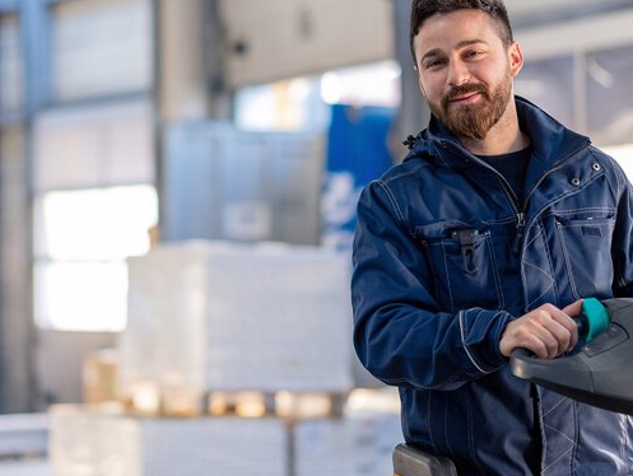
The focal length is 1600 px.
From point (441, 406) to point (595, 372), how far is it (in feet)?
1.42

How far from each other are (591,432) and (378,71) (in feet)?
30.8

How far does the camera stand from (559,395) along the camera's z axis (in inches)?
99.6

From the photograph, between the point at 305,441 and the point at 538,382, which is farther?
the point at 305,441

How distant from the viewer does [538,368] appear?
2252mm

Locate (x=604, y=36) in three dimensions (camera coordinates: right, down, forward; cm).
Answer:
(167, -117, 941)

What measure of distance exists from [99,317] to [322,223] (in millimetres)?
4881

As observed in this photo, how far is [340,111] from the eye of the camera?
34.6ft

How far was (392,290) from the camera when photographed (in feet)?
8.36

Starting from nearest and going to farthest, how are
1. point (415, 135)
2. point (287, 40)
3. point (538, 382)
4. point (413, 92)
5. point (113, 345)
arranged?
1. point (538, 382)
2. point (415, 135)
3. point (413, 92)
4. point (287, 40)
5. point (113, 345)

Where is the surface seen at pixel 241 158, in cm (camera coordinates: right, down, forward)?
(-55, -58, 1161)

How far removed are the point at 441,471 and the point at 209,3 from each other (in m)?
10.7

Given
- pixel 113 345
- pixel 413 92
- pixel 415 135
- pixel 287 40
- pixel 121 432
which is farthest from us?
pixel 113 345

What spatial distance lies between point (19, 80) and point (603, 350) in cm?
1441

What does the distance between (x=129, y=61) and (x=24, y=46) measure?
4.94 feet

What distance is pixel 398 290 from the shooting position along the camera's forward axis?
2.55 m

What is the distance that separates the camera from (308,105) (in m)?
12.7

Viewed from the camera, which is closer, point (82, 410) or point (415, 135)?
point (415, 135)

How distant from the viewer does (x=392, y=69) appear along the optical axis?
11576 millimetres

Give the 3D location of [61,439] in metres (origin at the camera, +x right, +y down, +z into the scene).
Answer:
(-1.18, 0.94, 7.35)

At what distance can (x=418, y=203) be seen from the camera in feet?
8.60

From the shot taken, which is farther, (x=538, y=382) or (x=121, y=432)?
(x=121, y=432)

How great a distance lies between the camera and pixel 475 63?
2614 mm
